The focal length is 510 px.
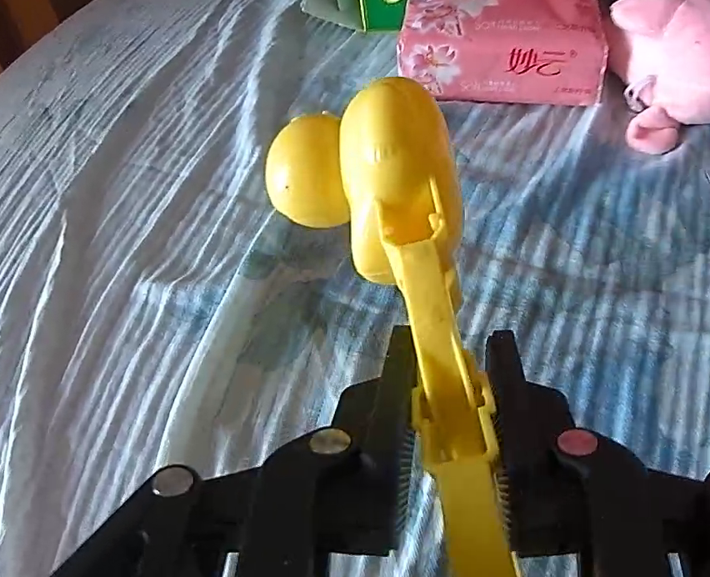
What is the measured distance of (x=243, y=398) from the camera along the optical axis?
0.707 ft

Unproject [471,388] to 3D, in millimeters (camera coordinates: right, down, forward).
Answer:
(22, 20, 98)

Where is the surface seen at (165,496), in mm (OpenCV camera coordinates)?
(-31, 34, 74)

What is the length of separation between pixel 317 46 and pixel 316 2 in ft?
0.111

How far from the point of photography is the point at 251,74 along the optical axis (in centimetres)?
33.3

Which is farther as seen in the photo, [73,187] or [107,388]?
[73,187]

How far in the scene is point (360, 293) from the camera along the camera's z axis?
0.232m

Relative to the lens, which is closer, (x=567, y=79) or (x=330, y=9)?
(x=567, y=79)

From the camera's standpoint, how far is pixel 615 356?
0.634ft

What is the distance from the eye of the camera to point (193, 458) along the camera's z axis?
0.204m

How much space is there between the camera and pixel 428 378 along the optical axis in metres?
0.100

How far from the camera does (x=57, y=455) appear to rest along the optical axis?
8.41 inches

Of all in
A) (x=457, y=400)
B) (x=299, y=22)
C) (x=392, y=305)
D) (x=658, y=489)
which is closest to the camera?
(x=658, y=489)

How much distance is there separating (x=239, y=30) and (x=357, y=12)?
0.109 m

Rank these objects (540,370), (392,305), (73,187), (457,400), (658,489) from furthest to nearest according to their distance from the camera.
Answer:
(73,187) → (392,305) → (540,370) → (457,400) → (658,489)

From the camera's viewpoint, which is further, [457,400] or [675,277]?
[675,277]

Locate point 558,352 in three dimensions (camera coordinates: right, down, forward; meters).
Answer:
(0.083, 0.028, 0.200)

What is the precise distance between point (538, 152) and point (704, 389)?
0.152 m

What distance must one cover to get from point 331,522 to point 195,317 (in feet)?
0.599

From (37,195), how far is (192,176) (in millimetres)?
141

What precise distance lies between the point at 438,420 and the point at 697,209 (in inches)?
8.32

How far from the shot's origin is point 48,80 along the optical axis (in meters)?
0.414

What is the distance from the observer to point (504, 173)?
253 millimetres
